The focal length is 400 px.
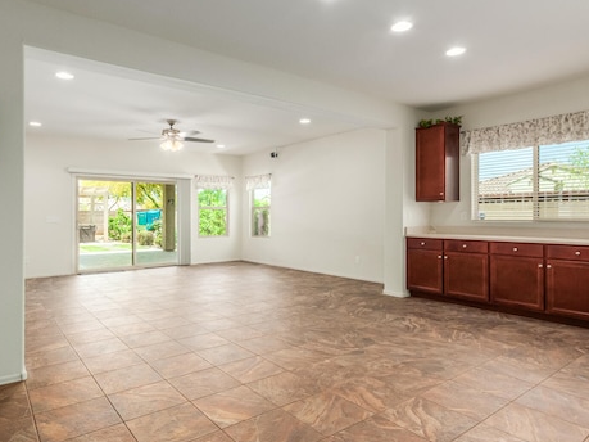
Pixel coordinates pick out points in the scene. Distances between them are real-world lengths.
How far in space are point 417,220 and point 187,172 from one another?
18.0ft

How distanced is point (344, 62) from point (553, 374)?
3226 mm

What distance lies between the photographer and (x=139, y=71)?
10.7 ft

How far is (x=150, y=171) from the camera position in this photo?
28.0ft

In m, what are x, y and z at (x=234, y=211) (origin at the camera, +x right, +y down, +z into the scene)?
(-1.56, -0.25, 10.04)

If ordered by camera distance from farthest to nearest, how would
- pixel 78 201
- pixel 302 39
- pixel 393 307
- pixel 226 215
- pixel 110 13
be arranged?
pixel 226 215 > pixel 78 201 > pixel 393 307 > pixel 302 39 > pixel 110 13

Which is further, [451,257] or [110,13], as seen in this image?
[451,257]

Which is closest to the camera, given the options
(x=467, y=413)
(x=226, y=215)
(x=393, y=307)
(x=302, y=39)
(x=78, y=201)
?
(x=467, y=413)

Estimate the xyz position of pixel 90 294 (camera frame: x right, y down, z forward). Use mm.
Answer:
(-3029, 1093, 5690)

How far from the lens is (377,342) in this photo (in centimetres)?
369

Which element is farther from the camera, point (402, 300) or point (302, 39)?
point (402, 300)

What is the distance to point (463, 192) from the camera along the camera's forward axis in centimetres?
568

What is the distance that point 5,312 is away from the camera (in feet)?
8.60

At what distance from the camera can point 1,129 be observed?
8.57 feet

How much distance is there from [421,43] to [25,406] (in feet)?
13.5

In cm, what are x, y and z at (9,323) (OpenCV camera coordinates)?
(-198, 71, 264)

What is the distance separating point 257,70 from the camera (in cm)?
401

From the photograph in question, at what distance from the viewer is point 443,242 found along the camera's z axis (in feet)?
17.5

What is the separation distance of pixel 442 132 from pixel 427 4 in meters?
2.75

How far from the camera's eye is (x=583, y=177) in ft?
15.4

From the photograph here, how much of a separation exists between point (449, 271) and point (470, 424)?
3189 mm

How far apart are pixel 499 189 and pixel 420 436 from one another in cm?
410

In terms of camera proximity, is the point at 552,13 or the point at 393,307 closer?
the point at 552,13
